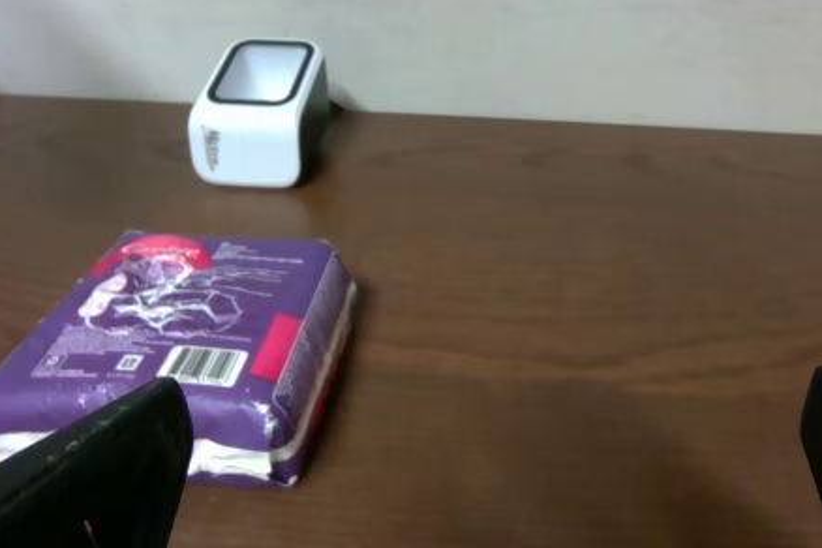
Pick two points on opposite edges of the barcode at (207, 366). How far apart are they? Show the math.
Physical size ≈ 3.2 cm
Edges: (164, 363), (241, 369)
Size in the image = sqrt((241 - 164)^2 + (369 - 363)^2) = 77 px
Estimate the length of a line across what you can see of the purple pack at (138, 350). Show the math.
Physical size ≈ 12.9 cm
Edges: (26, 341), (334, 366)
Size in the image = sqrt((334 - 26)^2 + (366 - 341)^2) = 309 px
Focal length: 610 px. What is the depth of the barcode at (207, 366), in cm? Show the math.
Depth = focal length * physical size / size in the image = 610 * 3.2 / 77 = 25.4 cm
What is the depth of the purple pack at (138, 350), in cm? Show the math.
Depth = focal length * physical size / size in the image = 610 * 12.9 / 309 = 25.5 cm
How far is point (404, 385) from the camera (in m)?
0.314
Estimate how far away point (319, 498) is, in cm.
26.0
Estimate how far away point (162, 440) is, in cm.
8.4
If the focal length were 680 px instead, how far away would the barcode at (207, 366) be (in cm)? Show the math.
Depth = focal length * physical size / size in the image = 680 * 3.2 / 77 = 28.3 cm
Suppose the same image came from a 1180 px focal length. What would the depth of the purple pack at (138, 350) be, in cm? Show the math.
Depth = focal length * physical size / size in the image = 1180 * 12.9 / 309 = 49.3 cm
